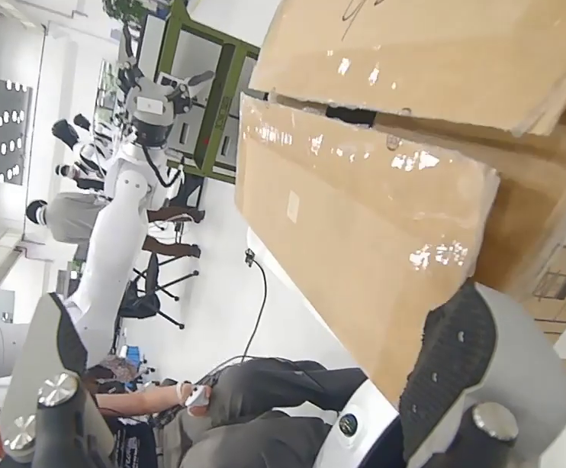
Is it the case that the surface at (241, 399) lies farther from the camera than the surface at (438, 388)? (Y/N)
Y
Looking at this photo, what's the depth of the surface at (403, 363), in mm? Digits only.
171
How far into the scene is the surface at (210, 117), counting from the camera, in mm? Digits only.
1989
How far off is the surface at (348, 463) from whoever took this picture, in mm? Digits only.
768
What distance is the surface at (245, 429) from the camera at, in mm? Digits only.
880
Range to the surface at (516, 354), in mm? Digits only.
73
